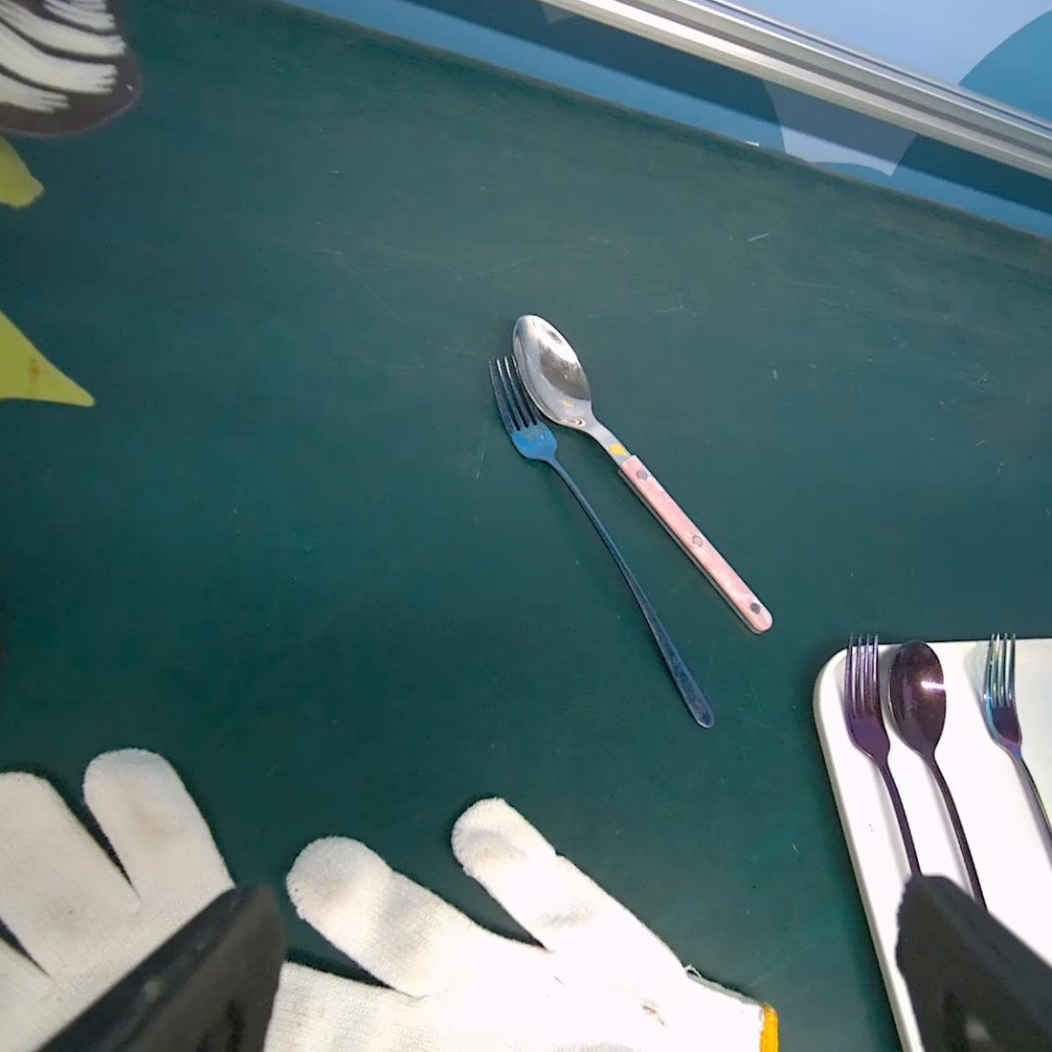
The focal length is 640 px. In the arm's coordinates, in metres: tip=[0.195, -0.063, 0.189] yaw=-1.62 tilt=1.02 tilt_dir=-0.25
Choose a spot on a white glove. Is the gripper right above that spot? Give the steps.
White glove: at (483, 994)
Spot straight below the gripper: (445, 895)
Offset right in the image ≈ 0.016 m
Offset up in the image ≈ -0.029 m
Image right, in the arm's axes = (cos(yaw), sin(yaw)) = (cos(-1.62), sin(-1.62)) = (-0.049, -0.999)
Image up, in the arm's axes = (-sin(yaw), cos(yaw)) = (0.999, -0.049)
Move = offset right × image right + offset up × image up = 0.016 × (-0.049, -0.999) + (-0.029) × (0.999, -0.049) = (-0.030, -0.015) m
Target = tip + move = (0.195, -0.063) + (-0.030, -0.015) = (0.165, -0.078) m
Length of the move = √((-0.030)² + (-0.015)²) = 0.034 m
Lined up (within 0.02 m)? 0.034 ≥ 0.02, so no
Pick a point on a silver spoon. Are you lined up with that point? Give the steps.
Silver spoon: at (554, 375)
Spot straight below the gripper: (445, 895)
Offset right in the image ≈ 0.033 m
Offset up in the image ≈ 0.231 m
Image right, in the arm's axes = (cos(yaw), sin(yaw)) = (cos(-1.62), sin(-1.62)) = (-0.049, -0.999)
Image up, in the arm's axes = (-sin(yaw), cos(yaw)) = (0.999, -0.049)
Move = offset right × image right + offset up × image up = 0.033 × (-0.049, -0.999) + 0.231 × (0.999, -0.049) = (0.229, -0.044) m
Target = tip + move = (0.195, -0.063) + (0.229, -0.044) = (0.424, -0.107) m
Length of the move = √(0.229² + (-0.044)²) = 0.233 m
Lined up (within 0.02 m)? 0.233 ≥ 0.02, so no
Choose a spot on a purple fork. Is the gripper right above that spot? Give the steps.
Purple fork: at (866, 730)
Spot straight below the gripper: (445, 895)
Offset right in the image ≈ 0.204 m
Offset up in the image ≈ 0.067 m
Image right, in the arm's axes = (cos(yaw), sin(yaw)) = (cos(-1.62), sin(-1.62)) = (-0.049, -0.999)
Image up, in the arm's axes = (-sin(yaw), cos(yaw)) = (0.999, -0.049)
Move = offset right × image right + offset up × image up = 0.204 × (-0.049, -0.999) + 0.067 × (0.999, -0.049) = (0.057, -0.207) m
Target = tip + move = (0.195, -0.063) + (0.057, -0.207) = (0.252, -0.270) m
Length of the move = √(0.057² + (-0.207)²) = 0.215 m
Lined up (within 0.02 m)? 0.215 ≥ 0.02, so no
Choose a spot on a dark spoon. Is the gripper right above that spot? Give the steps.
Dark spoon: at (918, 679)
Spot straight below the gripper: (445, 895)
Offset right in the image ≈ 0.233 m
Offset up in the image ≈ 0.092 m
Image right, in the arm's axes = (cos(yaw), sin(yaw)) = (cos(-1.62), sin(-1.62)) = (-0.049, -0.999)
Image up, in the arm's axes = (-sin(yaw), cos(yaw)) = (0.999, -0.049)
Move = offset right × image right + offset up × image up = 0.233 × (-0.049, -0.999) + 0.092 × (0.999, -0.049) = (0.080, -0.237) m
Target = tip + move = (0.195, -0.063) + (0.080, -0.237) = (0.275, -0.300) m
Length of the move = √(0.080² + (-0.237)²) = 0.250 m
Lined up (within 0.02 m)? 0.250 ≥ 0.02, so no
